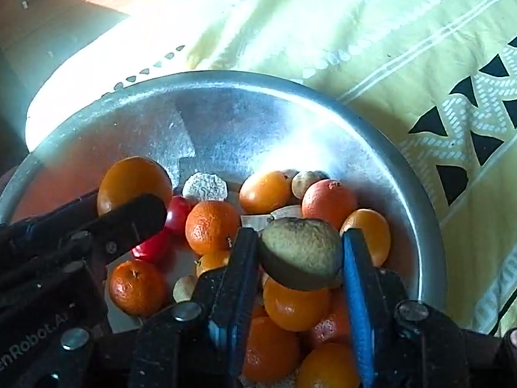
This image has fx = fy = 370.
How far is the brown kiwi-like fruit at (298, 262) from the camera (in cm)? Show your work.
Physical span: about 2.3 cm
Edge pixels: (297, 290), (302, 219)
Apparent span = sqrt((302 - 297)^2 + (290 - 219)^2) = 71 px
Distance from the camera = focal length * physical span / apparent span = 370 * 2.3 / 71 = 12.0 cm
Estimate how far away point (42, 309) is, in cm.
7.6
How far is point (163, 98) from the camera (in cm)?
27.5
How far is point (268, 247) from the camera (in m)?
0.114
